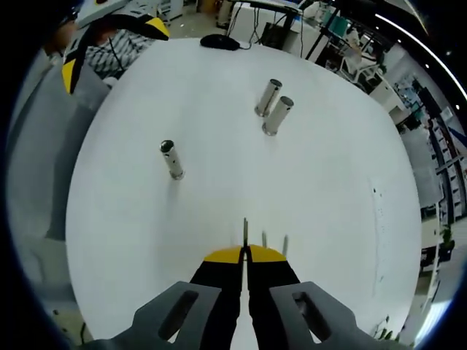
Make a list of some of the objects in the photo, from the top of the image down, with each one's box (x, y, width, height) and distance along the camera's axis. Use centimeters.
1. silver metal cylinder: [255, 79, 27, 38]; 18.9 cm
2. silver metal cylinder: [262, 96, 32, 40]; 21.1 cm
3. silver metal cylinder: [160, 140, 25, 40]; 12.8 cm

